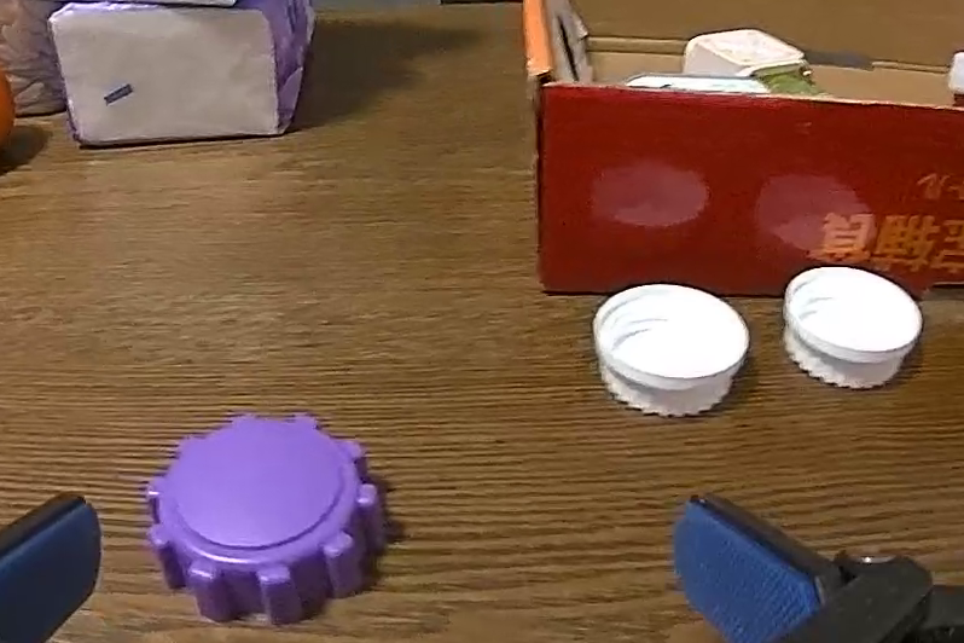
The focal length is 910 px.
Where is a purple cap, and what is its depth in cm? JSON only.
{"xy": [265, 534], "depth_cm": 18.3}
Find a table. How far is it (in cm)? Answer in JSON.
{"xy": [33, 319], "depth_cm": 28.7}
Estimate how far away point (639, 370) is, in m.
0.225
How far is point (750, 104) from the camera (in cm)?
23.0
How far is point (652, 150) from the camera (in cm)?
24.3
